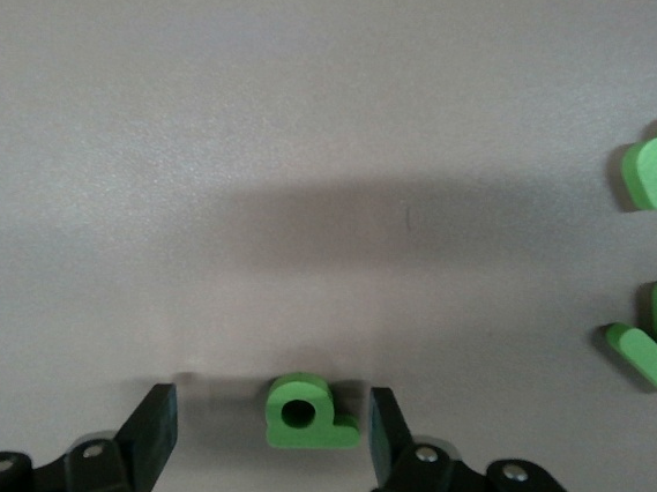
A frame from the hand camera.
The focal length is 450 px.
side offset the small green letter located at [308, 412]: right: 0.5 inches
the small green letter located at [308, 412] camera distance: 6.3 inches
